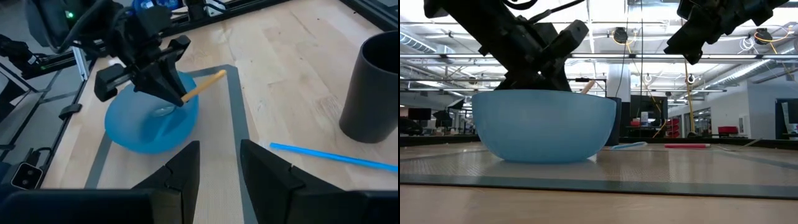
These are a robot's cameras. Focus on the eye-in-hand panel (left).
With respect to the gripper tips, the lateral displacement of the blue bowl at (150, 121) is 0.111m left.
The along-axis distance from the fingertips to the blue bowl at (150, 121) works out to 0.280m.
